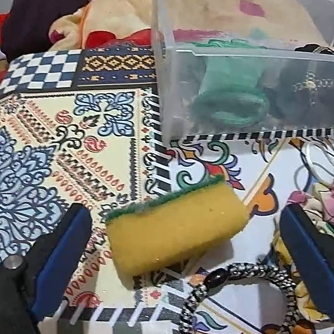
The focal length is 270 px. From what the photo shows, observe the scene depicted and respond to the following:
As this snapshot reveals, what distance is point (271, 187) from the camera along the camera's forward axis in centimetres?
17.2

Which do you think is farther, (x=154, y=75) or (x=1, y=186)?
(x=154, y=75)

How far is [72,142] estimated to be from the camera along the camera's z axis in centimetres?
19.0

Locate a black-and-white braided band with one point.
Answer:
[238,317]

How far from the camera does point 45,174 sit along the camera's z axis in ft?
0.57

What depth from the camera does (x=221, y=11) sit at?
9.95 inches

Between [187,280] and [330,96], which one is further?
[330,96]

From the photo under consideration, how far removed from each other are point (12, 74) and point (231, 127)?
22.9 cm

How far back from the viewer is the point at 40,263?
0.07 m

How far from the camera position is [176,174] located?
177 millimetres

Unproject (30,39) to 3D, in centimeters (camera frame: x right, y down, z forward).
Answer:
(-38.5, -33.3, 61.7)

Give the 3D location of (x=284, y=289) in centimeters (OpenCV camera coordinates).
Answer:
(6.2, 6.9, 12.8)

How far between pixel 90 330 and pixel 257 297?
3.49 inches

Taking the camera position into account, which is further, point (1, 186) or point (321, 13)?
point (321, 13)

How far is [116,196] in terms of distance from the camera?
16.6cm

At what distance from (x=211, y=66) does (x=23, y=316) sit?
14.1cm

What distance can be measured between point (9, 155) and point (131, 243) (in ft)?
0.42

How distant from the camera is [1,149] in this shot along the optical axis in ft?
0.60
